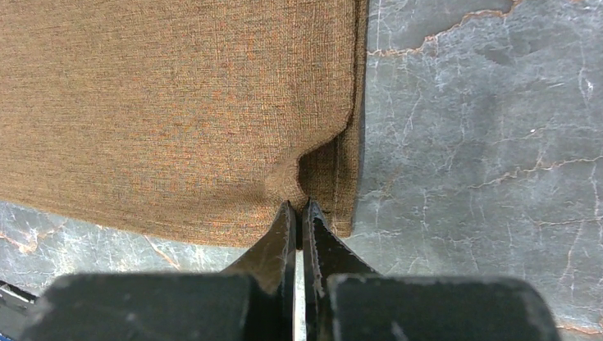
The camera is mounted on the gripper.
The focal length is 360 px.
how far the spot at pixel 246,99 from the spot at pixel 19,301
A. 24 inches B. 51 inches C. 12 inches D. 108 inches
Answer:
C.
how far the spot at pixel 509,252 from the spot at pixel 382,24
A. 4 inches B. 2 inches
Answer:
A.
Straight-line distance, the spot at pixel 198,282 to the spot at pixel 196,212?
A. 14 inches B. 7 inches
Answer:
B.
